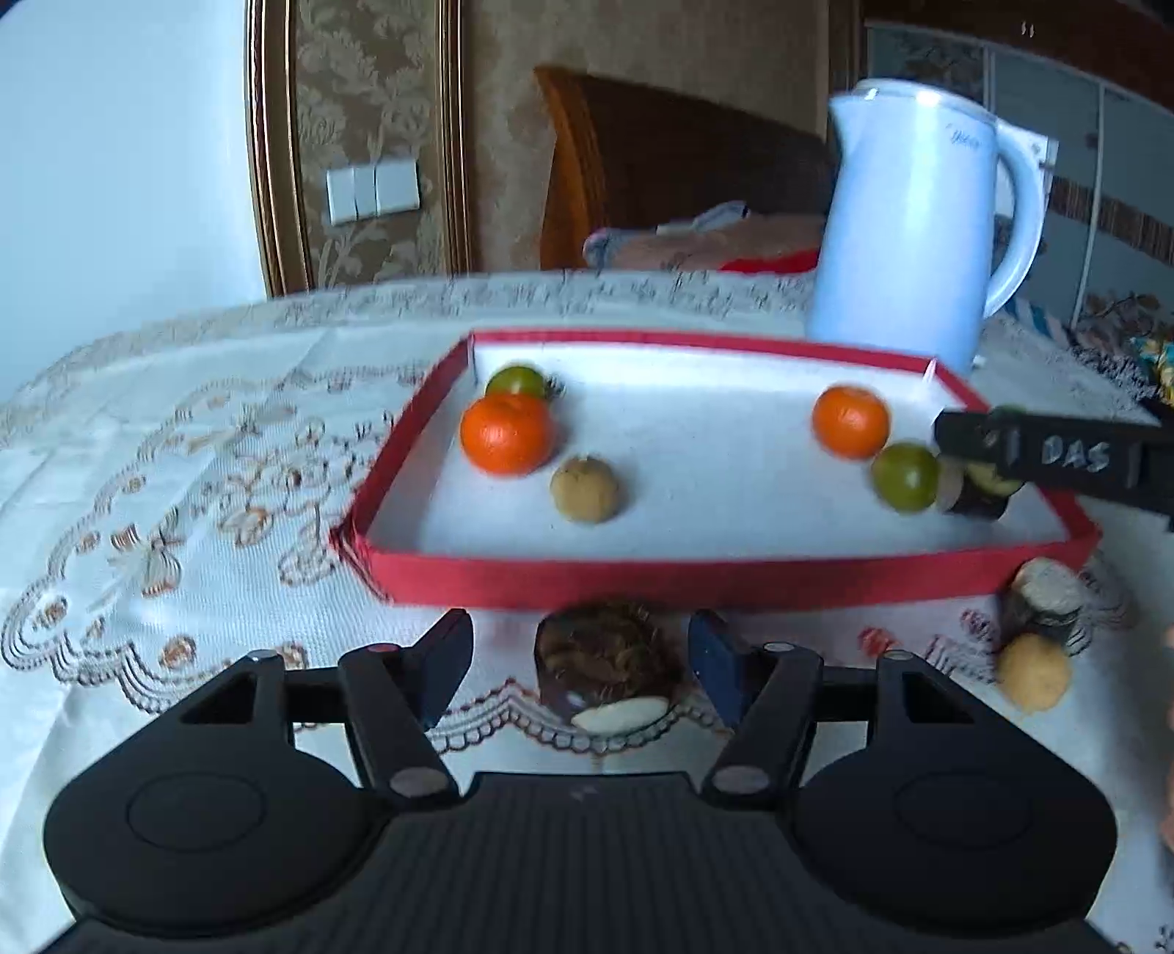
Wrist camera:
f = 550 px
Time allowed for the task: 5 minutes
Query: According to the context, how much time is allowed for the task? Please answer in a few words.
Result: 5 minutes.
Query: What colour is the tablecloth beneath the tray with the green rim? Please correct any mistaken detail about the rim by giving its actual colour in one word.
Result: Red.
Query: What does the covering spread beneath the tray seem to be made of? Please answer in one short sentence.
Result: It seems to be made of fabric with an embroidered pattern.
Query: need distance the counter seen at (183,470) to the green tomato seen at (517,380)
Result: 0.207 m
Query: Ranking the counter seen at (183,470) and the small tan fruit seen at (585,489) by distance from the camera, which comes out farther?
Result: the counter
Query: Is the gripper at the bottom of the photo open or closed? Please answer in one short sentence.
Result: The gripper is open.
Query: From where this photo was taken, how far away is the pale yellow ball seen at (1034,672)?
Result: 0.134 m
Query: Would you say the small tan fruit seen at (585,489) is wider than 0.06 m? Write 1 for yes and 0 for no.
Result: 0
